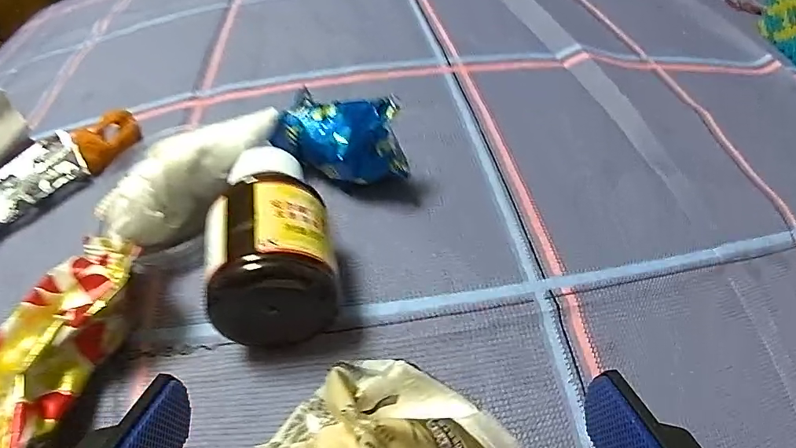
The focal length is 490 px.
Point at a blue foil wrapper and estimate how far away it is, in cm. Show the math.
Location: (349, 137)
Endpoints: (272, 133), (399, 143)
Span in pixels = sqrt((399 - 272)^2 + (143 - 133)^2) = 127 px
True span ≈ 5.3 cm
Depth = focal length * true span / span in pixels = 490 * 5.3 / 127 = 20.4 cm
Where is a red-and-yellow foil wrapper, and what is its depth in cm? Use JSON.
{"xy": [27, 365], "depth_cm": 12.6}
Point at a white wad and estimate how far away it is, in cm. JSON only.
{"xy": [184, 184], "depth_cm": 17.4}
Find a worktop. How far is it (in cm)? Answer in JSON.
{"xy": [663, 137], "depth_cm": 23.3}
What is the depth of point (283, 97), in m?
0.267
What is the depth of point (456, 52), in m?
0.294
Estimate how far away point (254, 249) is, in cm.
13.7
